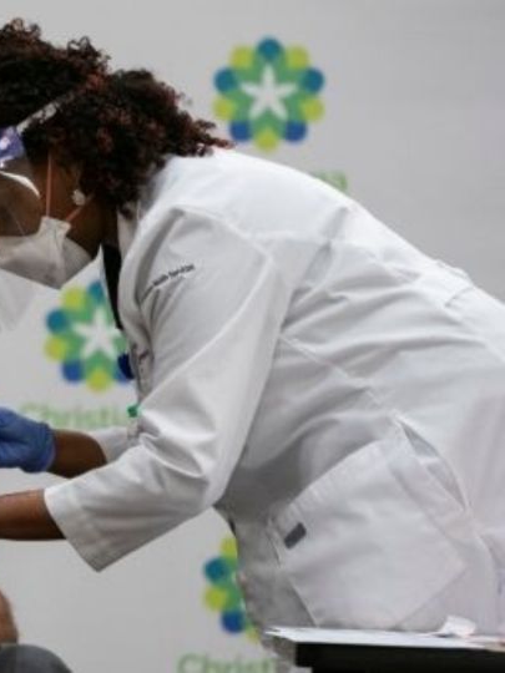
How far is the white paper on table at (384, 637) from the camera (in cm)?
499.8
